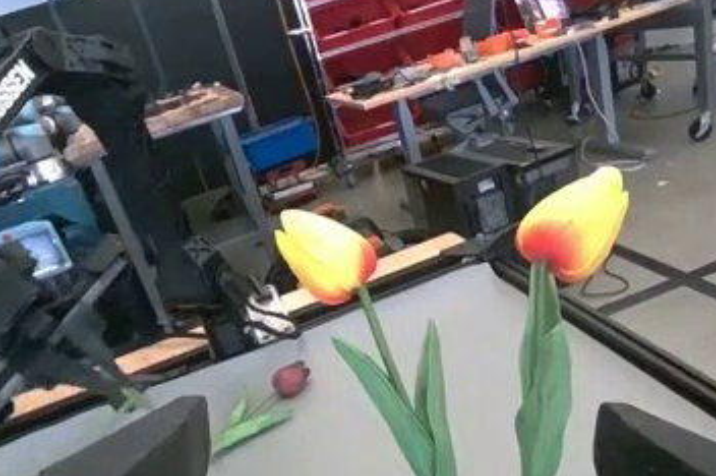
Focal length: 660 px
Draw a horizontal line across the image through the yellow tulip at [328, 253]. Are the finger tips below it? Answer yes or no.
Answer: yes
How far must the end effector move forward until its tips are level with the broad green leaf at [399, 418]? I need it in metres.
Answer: 0.16 metres
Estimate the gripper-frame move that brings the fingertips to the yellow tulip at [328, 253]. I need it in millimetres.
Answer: left 19 millimetres, then down 21 millimetres, then forward 179 millimetres
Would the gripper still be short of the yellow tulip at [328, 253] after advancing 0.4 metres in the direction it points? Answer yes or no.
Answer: no
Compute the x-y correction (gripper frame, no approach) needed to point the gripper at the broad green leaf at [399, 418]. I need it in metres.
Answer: right 0.01 metres, then down 0.09 metres
